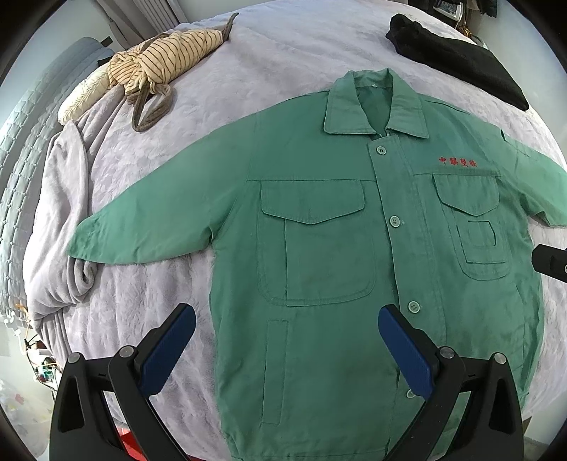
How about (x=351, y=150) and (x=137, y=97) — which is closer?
(x=351, y=150)

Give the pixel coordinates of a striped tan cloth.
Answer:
(163, 67)

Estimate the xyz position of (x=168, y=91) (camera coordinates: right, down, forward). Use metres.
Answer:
(-0.334, -0.435, 0.453)

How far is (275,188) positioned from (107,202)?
42.8cm

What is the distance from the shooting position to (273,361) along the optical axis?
0.218 metres

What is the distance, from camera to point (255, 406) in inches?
7.85

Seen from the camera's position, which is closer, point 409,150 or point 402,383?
point 402,383

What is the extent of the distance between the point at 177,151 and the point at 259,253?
30.4 cm

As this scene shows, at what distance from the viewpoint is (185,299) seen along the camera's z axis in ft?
0.941

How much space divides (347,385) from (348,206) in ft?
0.694

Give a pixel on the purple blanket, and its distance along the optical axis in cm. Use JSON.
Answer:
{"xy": [141, 294], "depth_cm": 30.6}

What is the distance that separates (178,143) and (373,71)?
1.403 feet

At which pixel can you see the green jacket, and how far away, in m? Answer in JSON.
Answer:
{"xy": [319, 248], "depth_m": 0.254}

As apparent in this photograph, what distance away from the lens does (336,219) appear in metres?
0.261

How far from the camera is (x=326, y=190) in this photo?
0.275m

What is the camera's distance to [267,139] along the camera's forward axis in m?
0.311

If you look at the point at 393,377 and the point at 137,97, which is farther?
the point at 137,97

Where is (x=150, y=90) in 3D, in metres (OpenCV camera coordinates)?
(-0.421, -0.476, 0.467)

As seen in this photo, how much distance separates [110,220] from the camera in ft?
1.169

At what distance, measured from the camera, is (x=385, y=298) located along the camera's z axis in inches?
8.56
